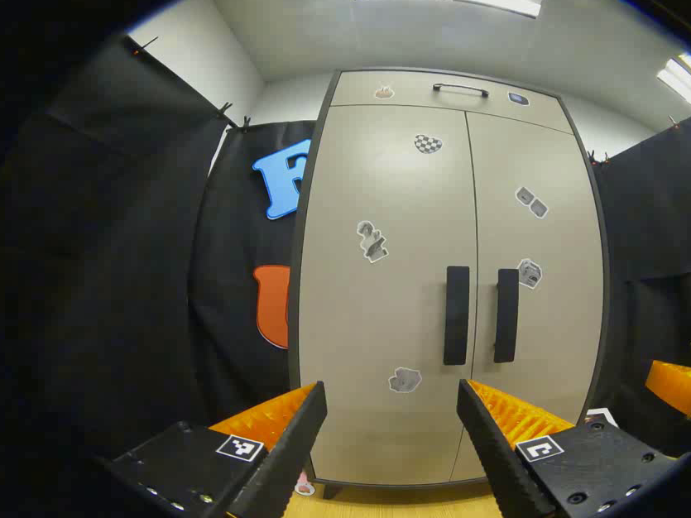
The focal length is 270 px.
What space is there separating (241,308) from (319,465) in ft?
2.05

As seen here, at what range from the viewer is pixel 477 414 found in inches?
3.68

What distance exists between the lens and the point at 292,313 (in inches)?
13.93

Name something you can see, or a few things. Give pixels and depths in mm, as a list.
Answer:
- tall beige shoe cabinet (386, 316): 337 mm
- horizontal handle (460, 89): 381 mm

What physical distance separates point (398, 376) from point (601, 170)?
1.32 m

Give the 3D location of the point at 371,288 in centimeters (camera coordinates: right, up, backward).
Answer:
(3.4, -4.4, -34.5)

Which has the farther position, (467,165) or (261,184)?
(261,184)

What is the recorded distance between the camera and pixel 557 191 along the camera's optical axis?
1.043 ft

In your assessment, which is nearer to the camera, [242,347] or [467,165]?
[467,165]

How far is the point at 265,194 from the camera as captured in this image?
909 millimetres

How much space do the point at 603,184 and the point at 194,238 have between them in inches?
66.72

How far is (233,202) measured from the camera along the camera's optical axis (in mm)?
893

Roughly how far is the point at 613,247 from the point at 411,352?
3.450 feet

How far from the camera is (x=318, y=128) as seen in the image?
0.40 m

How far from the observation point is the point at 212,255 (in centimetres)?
84.7

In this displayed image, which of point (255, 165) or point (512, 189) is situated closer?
point (512, 189)

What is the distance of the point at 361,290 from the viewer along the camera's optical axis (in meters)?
0.35

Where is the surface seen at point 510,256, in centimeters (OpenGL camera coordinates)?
(22.8, 0.7, -31.8)
